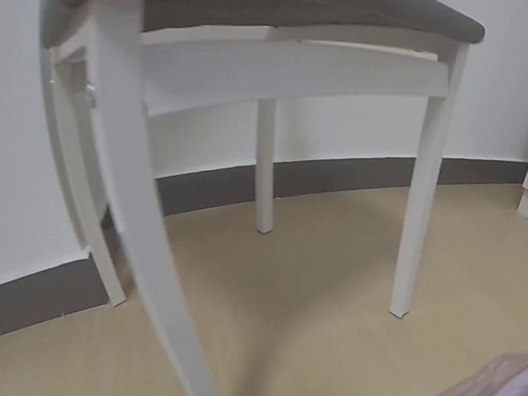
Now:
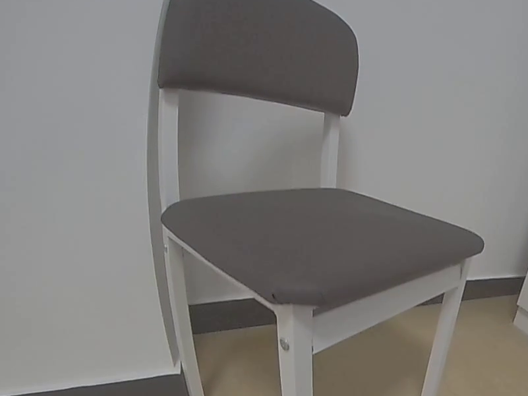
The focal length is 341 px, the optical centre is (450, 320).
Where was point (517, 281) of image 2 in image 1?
[523, 165]
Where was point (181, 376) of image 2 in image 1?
[90, 262]
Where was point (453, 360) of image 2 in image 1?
[442, 244]
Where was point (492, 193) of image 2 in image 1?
[495, 54]
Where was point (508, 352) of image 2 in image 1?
[511, 241]
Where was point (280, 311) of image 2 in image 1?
[88, 31]
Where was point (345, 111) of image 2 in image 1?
out of view
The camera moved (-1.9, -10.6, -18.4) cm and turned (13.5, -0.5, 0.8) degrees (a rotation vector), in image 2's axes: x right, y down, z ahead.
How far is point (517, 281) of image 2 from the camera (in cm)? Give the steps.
In image 1: (523, 165)
Lens distortion: too large to triangulate
Depth ~ 150.3 cm
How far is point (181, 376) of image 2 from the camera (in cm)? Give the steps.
In image 1: (90, 262)
Lens distortion: too large to triangulate
Depth ~ 56.4 cm
